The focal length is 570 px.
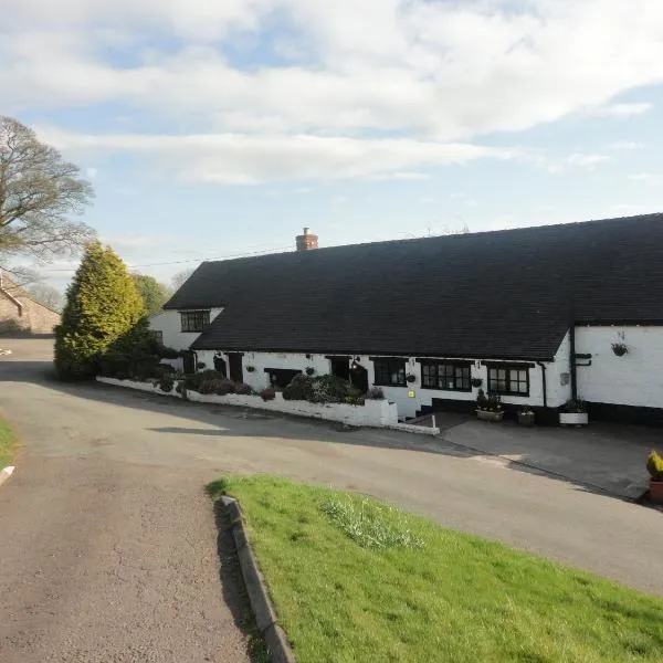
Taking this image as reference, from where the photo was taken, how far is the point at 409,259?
27.6 metres

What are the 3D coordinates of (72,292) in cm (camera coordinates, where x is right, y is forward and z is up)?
(-1420, 3142, 215)

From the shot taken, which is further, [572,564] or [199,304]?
[199,304]

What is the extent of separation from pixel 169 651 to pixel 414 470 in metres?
9.77

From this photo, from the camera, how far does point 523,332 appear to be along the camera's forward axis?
20250mm

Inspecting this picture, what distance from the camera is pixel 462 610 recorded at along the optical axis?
6.41 metres

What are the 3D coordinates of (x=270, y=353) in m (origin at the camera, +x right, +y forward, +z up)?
(-2.84, 26.52, -1.00)

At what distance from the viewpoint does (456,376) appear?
2147 cm

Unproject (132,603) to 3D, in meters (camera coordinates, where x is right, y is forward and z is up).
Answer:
(-2.31, 6.65, -3.16)

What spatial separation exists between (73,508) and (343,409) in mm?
12088

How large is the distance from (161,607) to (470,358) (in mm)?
15691

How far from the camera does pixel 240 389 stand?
2545 centimetres

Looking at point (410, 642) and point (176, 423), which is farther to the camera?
point (176, 423)

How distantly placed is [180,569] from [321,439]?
36.5ft

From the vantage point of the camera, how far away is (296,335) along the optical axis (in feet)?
86.1

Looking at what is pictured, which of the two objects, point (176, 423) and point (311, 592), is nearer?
point (311, 592)

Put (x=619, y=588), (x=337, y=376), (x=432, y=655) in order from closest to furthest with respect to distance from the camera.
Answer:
(x=432, y=655) → (x=619, y=588) → (x=337, y=376)

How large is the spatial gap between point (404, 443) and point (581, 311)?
26.5 feet

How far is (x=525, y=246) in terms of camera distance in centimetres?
2441

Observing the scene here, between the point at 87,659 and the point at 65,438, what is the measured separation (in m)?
13.7

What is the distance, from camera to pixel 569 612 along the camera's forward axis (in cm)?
676

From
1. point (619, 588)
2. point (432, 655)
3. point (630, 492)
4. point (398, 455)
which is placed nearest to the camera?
point (432, 655)

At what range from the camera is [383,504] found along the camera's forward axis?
1117cm
